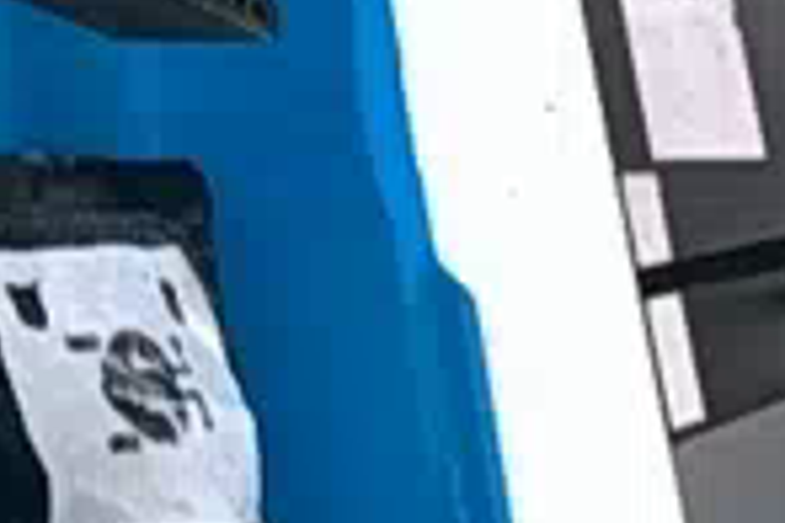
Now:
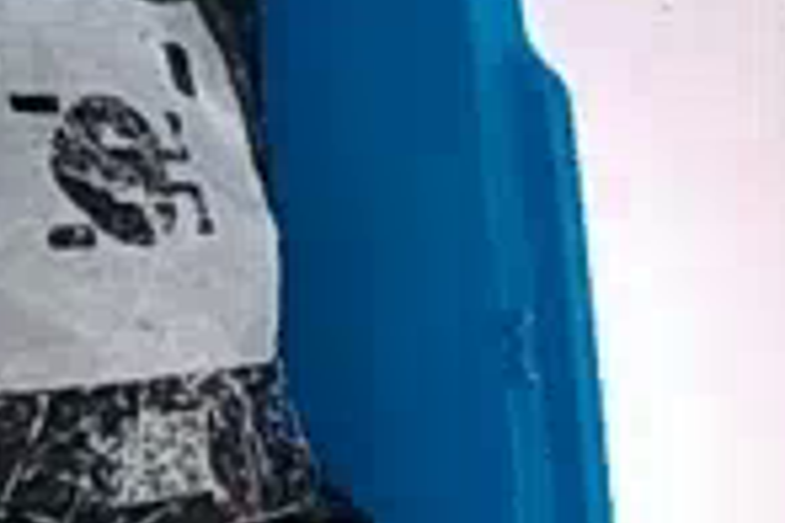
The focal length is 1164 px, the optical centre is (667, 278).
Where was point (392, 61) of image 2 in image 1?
[332, 279]
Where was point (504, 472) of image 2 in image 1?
out of view
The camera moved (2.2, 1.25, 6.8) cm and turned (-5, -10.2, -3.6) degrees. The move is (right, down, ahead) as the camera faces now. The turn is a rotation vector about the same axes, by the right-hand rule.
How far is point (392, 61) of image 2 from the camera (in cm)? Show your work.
In image 1: (332, 279)
Lens distortion: small
With the camera's turn undone = (332, 279) rotated by (5, 10.2, 3.6) degrees = (550, 165)
Parallax in x = 550 − 392 = 158 px
Pixels from centre = 550 − 667 = -117 px
Depth = (focal length × move right − pixels from centre × move ahead) / parallax = (1164 × 2.2 − (-117) × 6.8) / 158 = (2560.8 − (-795.6)) / 158 = 3356.4 / 158 = 21.2 cm
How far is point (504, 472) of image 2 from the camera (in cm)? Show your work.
In image 1: out of view, so can't triangulate
Estimated depth ≈ 20.3 cm
